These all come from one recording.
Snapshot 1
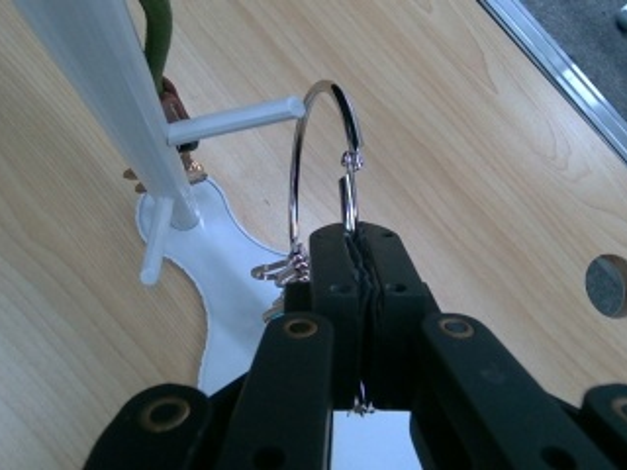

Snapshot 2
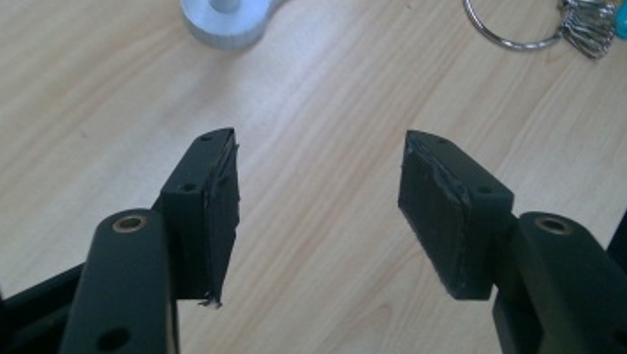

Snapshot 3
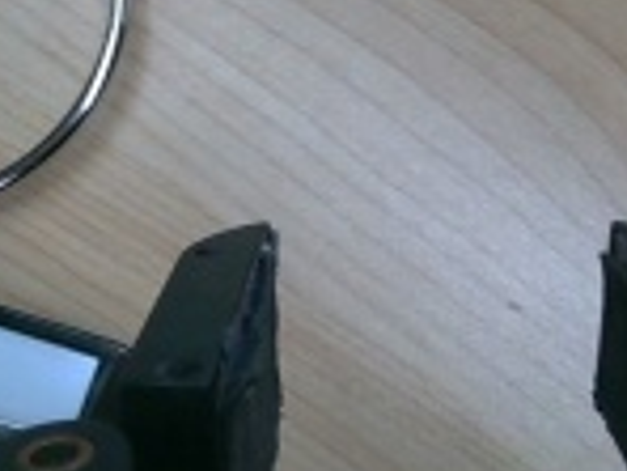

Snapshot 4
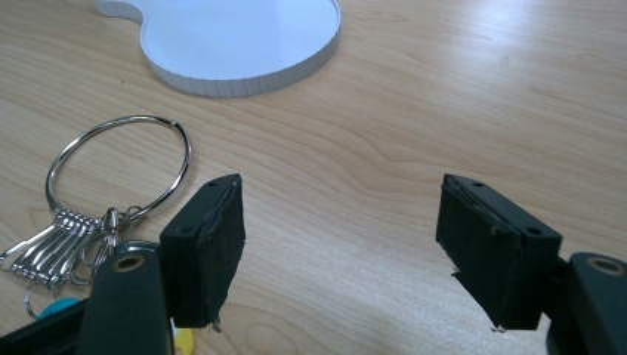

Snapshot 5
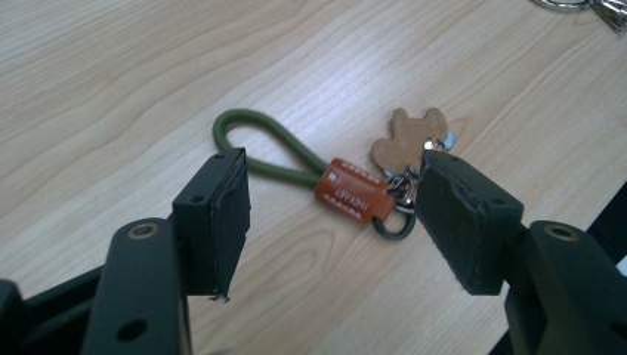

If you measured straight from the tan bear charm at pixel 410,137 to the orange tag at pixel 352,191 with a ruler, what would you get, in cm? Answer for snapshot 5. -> 5.5 centimetres or so.
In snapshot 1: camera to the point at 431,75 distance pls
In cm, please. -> 33.1 centimetres.
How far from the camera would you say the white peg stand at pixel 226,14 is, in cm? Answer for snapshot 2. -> Roughly 24.6 centimetres.
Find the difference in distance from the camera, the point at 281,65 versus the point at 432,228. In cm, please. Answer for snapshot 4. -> Approximately 6.2 centimetres.
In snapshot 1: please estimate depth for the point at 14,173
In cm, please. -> Roughly 27.3 centimetres.
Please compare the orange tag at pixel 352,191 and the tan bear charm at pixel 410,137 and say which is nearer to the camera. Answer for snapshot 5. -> The orange tag is nearer.
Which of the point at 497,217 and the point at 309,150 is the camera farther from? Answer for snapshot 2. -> I'd go with the point at 309,150.
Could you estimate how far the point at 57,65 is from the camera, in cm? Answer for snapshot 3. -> I'd estimate 18.0 centimetres.
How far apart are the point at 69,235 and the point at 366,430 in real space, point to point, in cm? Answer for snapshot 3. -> It's about 6.4 centimetres.
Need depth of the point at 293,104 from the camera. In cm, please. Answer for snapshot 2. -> Maybe 25.2 centimetres.
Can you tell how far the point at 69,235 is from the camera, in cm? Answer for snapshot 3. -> It's about 17.0 centimetres away.
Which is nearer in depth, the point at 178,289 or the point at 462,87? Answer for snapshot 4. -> Closer: the point at 178,289
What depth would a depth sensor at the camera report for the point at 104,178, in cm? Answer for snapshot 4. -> Roughly 19.6 centimetres.
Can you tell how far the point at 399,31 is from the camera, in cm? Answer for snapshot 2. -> 27.7 centimetres, roughly.
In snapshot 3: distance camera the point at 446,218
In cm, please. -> The depth is 16.6 centimetres.
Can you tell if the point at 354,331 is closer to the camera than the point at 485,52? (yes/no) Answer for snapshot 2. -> yes
